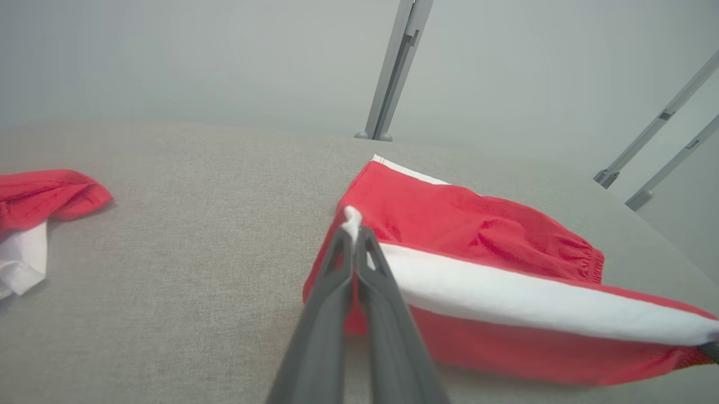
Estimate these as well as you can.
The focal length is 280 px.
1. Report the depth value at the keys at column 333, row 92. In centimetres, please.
not in the image
2. How far from the camera would you say point column 577, row 31 is? In centimetres, please.
67.7 cm
3. garment visible? Answer yes or no.
yes
4. Point column 280, row 147 is how far from point column 211, row 164? In centimetres, please.
9.7 cm
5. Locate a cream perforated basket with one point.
cream perforated basket not found
